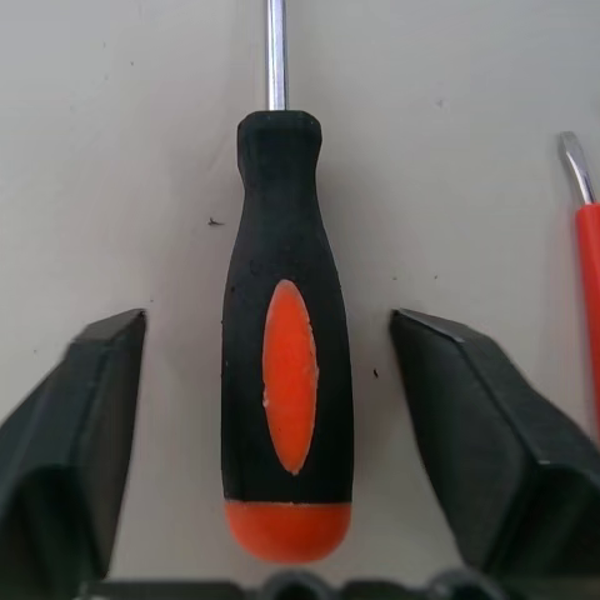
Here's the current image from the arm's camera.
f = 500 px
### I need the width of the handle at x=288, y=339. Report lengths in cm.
2.1 cm

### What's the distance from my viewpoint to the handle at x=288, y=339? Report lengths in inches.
3.2 in

